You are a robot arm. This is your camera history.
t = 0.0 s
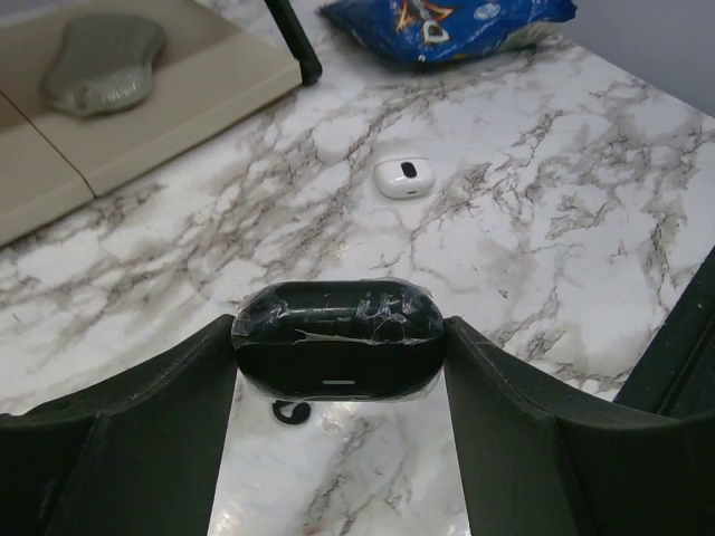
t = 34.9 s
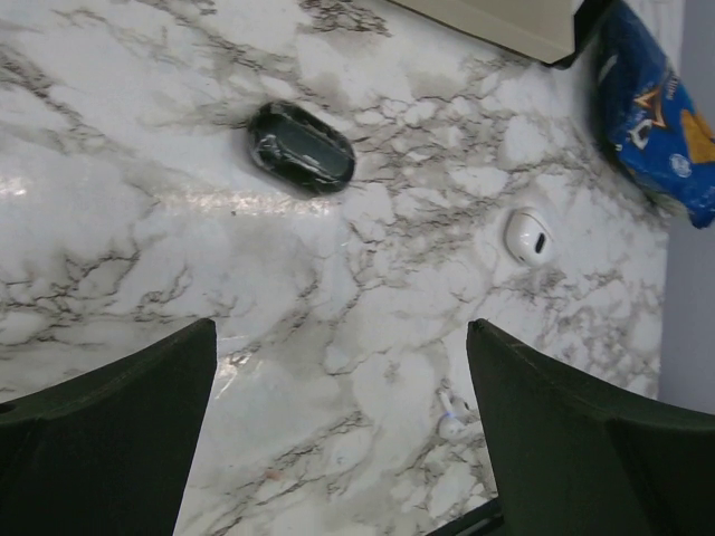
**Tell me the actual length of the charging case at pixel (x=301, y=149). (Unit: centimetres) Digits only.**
6

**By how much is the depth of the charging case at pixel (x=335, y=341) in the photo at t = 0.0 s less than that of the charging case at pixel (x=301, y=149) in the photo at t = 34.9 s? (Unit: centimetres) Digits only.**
10

